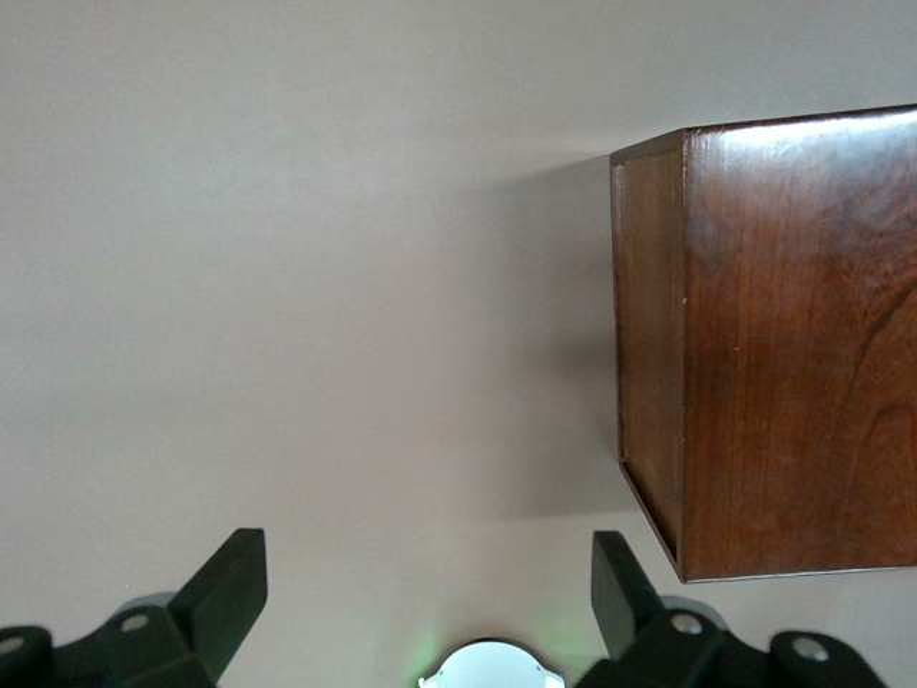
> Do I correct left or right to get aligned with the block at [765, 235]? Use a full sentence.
Relative to my fingers, the block is on my right.
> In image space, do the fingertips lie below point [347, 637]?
No.
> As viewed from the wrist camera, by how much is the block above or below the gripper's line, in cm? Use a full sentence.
Looking through the wrist camera, the vertical separation between the gripper's forward line and the block is 12.1 centimetres up.
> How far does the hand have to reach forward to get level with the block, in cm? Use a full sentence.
Only counting the approach direction, the block is forward of the fingertip plane by 22.0 centimetres.
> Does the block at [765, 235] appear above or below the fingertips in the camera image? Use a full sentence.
In the camera image, the block at [765, 235] is above the fingertips.
